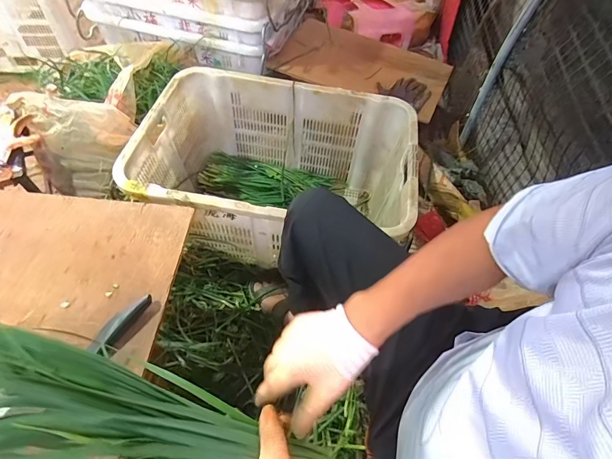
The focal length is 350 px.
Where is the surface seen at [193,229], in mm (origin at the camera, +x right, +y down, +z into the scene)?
(-279, -1, 860)

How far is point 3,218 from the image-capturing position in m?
0.610

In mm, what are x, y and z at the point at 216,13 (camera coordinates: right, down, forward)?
(-268, -649, 1036)

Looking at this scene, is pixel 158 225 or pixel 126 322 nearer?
pixel 126 322

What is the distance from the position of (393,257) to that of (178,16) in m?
1.032

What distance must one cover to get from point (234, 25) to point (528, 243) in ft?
3.446

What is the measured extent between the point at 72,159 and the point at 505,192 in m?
1.270

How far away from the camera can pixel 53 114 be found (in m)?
0.907

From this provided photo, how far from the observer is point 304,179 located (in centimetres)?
122.8

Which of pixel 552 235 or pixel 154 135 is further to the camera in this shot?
pixel 154 135

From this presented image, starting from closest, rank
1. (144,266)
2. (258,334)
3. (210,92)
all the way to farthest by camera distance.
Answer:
1. (144,266)
2. (258,334)
3. (210,92)

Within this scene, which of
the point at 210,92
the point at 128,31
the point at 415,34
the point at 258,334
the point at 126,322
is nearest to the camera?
the point at 126,322

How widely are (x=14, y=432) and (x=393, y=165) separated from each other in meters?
1.036

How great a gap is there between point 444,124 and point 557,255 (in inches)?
50.58

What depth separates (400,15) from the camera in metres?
1.471

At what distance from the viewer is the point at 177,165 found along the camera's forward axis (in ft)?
3.396

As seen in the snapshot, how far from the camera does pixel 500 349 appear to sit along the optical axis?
12.83 inches

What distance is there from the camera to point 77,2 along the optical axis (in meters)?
1.131

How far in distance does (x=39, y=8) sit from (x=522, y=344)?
1.919m

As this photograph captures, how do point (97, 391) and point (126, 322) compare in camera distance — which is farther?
point (126, 322)

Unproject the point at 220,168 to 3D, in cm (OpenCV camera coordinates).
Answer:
(-29.6, -21.0, 120.0)

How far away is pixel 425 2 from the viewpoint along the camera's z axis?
1580mm

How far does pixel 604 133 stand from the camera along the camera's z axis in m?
0.655
